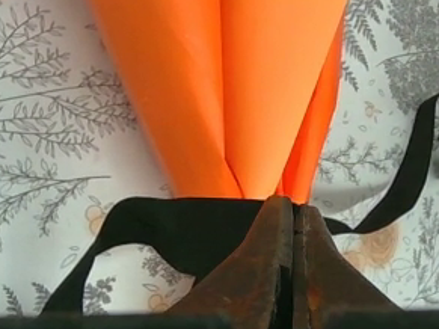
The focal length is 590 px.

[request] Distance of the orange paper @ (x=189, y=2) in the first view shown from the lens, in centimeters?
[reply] 24.2 centimeters.
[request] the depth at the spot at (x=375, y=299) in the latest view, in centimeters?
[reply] 8.4 centimeters.
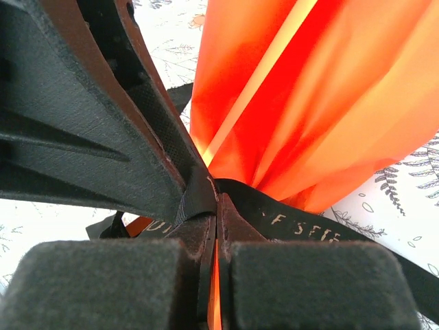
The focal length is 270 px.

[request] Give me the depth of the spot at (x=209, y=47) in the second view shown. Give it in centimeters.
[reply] 16.9 centimeters.
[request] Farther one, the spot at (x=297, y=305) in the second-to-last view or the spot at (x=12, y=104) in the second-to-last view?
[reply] The spot at (x=12, y=104) in the second-to-last view.
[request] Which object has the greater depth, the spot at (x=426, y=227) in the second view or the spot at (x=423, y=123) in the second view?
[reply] The spot at (x=426, y=227) in the second view.
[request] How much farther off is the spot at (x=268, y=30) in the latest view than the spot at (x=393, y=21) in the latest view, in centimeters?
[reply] 2.5 centimeters.
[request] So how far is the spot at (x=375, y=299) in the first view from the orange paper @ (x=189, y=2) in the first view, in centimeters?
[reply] 18.3 centimeters.
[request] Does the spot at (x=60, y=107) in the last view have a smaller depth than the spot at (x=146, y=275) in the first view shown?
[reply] Yes.
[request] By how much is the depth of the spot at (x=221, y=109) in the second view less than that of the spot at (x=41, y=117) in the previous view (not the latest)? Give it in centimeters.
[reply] 11.3 centimeters.
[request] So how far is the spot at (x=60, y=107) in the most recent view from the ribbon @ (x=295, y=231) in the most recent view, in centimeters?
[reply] 14.2 centimeters.
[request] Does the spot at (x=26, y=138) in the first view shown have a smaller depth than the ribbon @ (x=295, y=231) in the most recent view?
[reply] No.
